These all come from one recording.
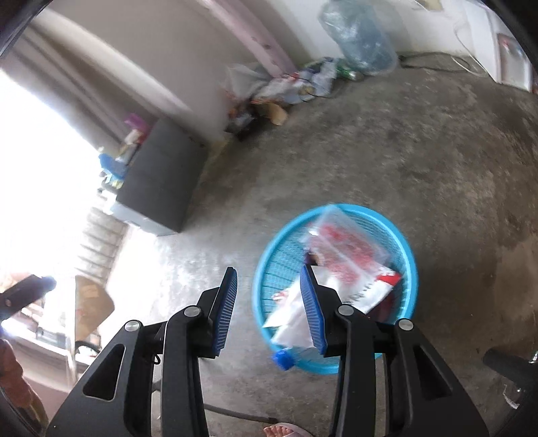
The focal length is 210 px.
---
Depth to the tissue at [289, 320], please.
About 24.2 cm

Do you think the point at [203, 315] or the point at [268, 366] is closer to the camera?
The point at [203, 315]

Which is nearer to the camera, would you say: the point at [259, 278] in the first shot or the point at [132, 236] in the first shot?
The point at [259, 278] in the first shot

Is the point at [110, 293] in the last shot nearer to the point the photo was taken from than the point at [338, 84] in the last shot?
No

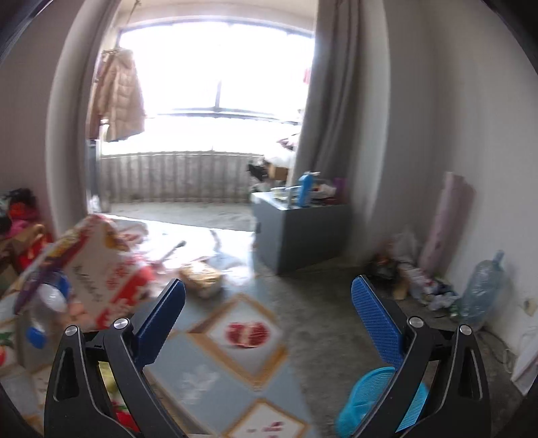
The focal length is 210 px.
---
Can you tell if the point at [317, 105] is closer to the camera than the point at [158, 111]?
Yes

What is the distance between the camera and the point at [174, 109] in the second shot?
About 193.2 cm

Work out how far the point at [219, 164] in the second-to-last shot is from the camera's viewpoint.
About 107.8 cm

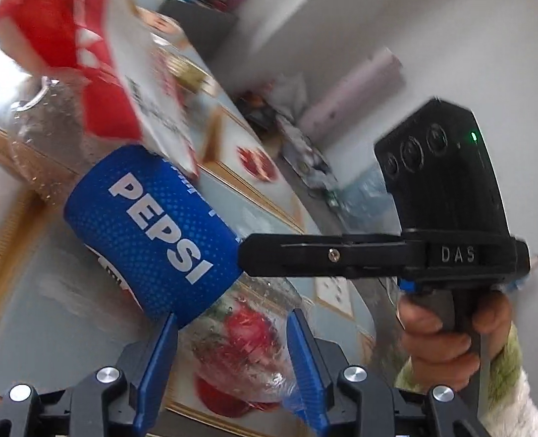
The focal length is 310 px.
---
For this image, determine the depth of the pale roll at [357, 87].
About 149.0 cm

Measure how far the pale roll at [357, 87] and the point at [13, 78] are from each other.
About 160.7 cm

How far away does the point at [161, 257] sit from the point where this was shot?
About 11.7 cm

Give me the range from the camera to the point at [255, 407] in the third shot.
About 16.2 cm

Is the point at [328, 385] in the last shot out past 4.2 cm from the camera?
Yes

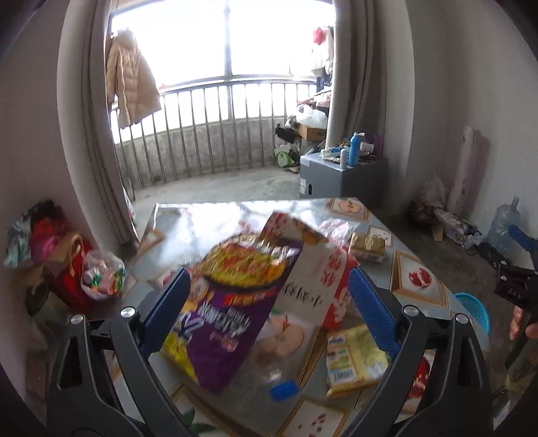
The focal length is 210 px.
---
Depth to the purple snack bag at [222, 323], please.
About 20.0 cm

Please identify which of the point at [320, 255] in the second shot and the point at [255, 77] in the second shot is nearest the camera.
The point at [320, 255] in the second shot

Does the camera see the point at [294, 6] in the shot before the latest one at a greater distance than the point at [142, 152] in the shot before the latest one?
Yes

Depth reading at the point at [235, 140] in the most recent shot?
About 220.6 cm

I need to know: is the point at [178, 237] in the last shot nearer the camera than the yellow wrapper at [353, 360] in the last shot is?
No

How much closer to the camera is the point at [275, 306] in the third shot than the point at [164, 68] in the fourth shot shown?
142.0 cm

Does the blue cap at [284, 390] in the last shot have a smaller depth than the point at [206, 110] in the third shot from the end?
Yes

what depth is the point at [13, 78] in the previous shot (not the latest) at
About 15.9 cm

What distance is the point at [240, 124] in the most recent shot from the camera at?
About 213.5 cm

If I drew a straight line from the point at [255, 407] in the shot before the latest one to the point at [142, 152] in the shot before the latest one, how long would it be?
About 15.8 cm

